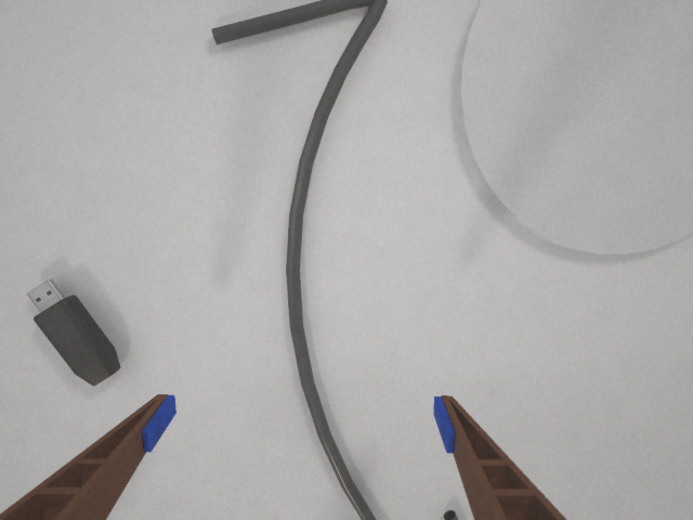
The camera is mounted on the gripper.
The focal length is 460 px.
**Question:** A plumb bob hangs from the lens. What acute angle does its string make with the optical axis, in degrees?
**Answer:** 8°

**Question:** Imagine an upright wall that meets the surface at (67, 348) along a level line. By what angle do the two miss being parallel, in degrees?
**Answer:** 89°

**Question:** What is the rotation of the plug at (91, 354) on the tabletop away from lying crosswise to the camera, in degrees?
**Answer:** 58°

